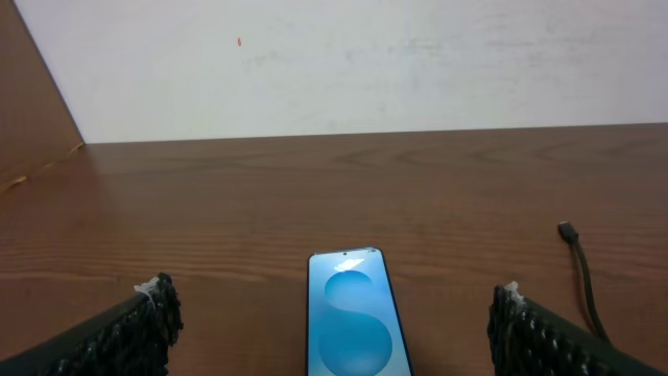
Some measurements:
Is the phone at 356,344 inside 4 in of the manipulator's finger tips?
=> no
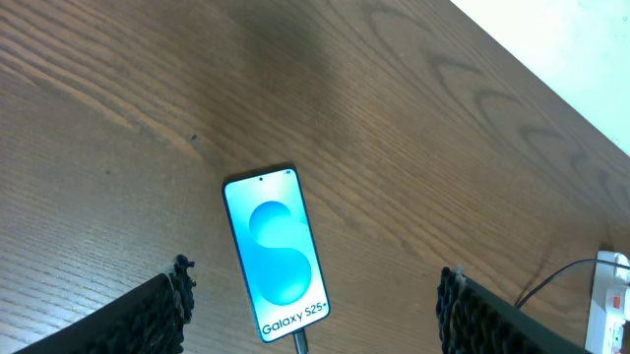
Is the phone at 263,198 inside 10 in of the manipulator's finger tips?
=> yes
